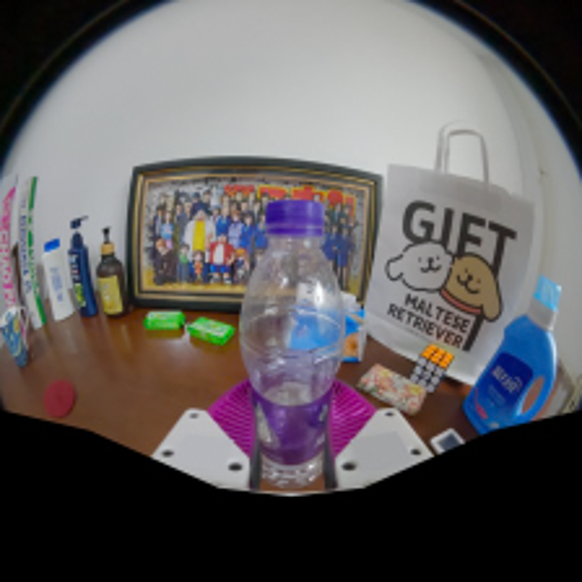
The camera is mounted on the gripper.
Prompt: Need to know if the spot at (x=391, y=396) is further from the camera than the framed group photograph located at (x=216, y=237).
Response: nope

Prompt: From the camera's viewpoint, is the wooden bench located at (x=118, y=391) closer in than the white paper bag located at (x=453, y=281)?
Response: yep

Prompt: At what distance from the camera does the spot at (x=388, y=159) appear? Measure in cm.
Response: around 54.1 cm

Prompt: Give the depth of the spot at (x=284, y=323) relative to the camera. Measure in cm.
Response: around 9.0 cm

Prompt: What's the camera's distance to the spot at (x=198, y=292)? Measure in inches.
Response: around 19.0 in

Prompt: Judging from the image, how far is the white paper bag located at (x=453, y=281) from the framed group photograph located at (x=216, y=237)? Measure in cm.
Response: around 46.8 cm

